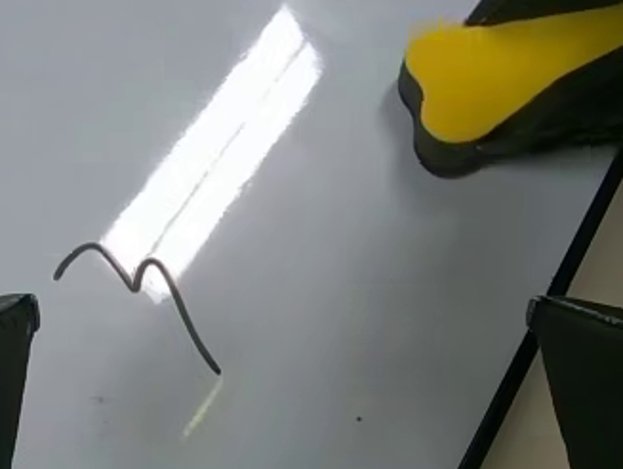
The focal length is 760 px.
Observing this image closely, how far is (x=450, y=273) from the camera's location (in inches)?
7.91

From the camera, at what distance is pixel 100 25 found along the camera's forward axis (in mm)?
200

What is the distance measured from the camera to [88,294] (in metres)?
0.174

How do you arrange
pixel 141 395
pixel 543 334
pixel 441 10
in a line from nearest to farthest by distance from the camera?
pixel 543 334, pixel 141 395, pixel 441 10

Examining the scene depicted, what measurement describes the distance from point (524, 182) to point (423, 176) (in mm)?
28

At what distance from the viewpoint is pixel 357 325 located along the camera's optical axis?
19.1 cm

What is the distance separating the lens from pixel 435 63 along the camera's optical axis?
0.632ft

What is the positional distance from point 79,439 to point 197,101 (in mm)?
91

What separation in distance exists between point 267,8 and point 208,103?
36mm

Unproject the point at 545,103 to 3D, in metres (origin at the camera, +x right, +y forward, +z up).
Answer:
(0.053, 0.181, 0.030)

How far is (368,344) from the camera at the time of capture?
19.0cm

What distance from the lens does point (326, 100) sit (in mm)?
210

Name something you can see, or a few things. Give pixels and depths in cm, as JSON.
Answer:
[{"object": "eraser", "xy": [530, 65], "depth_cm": 19.4}, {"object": "squiggle", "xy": [172, 285], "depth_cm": 18.0}]

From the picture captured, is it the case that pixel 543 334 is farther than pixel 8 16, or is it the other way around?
pixel 8 16

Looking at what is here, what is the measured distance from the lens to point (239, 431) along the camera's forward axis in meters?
0.173

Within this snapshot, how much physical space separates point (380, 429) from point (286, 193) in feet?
0.210

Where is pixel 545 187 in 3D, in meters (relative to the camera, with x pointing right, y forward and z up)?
(0.064, 0.215, 0.013)
